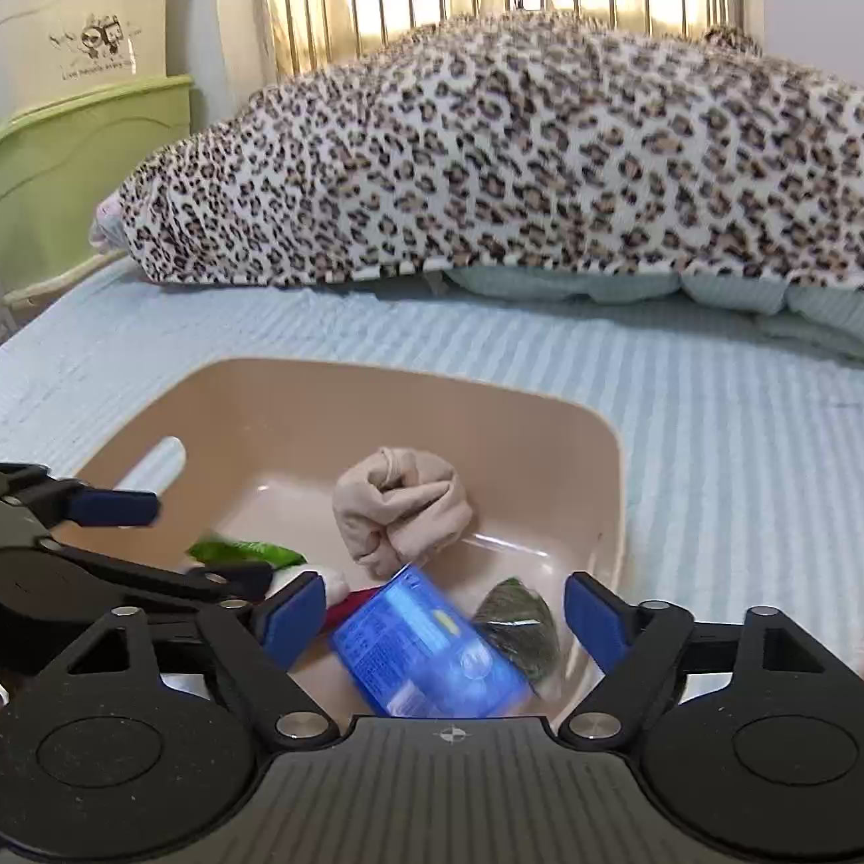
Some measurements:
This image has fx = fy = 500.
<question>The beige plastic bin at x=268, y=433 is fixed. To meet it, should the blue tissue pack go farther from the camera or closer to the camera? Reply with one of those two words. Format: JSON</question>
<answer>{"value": "farther"}</answer>
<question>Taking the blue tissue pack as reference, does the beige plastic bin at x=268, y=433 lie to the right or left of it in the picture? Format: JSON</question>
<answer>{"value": "left"}</answer>
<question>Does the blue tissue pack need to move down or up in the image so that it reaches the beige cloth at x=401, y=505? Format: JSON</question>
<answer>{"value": "up"}</answer>
